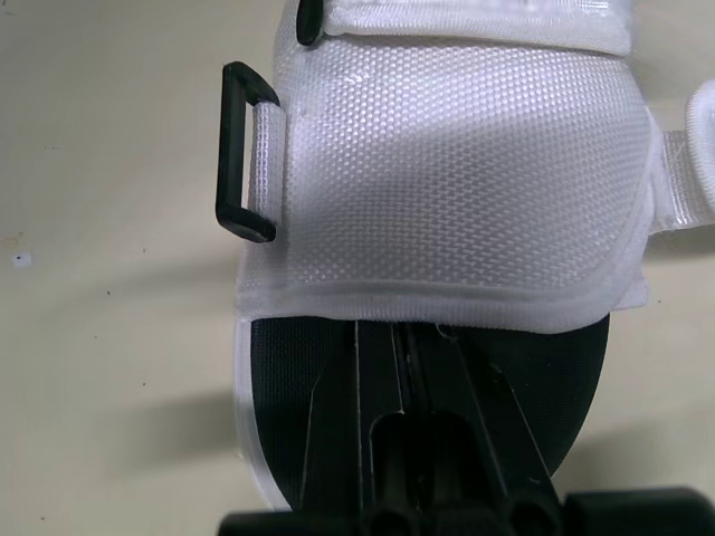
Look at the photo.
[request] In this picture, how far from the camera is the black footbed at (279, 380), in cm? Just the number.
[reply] 10.2
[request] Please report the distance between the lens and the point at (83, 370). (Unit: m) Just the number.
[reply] 0.112
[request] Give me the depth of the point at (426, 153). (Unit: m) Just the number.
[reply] 0.076
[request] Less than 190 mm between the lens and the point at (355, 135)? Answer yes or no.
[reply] yes
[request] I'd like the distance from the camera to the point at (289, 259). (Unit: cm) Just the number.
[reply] 7.9
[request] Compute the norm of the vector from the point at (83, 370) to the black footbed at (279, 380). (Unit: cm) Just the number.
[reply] 5.4
